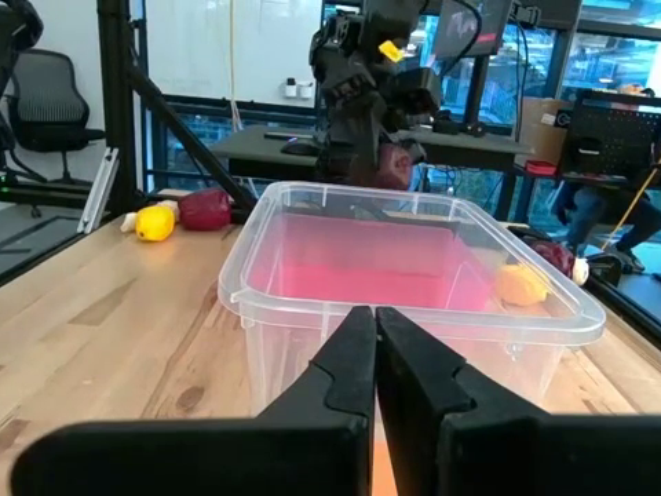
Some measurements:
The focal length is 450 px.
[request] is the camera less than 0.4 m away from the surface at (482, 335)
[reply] yes
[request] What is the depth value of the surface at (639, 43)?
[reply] 340.1 cm
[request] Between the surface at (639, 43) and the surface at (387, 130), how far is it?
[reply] 396.0 cm
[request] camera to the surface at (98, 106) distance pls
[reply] 334.3 cm
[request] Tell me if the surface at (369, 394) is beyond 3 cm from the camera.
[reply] yes
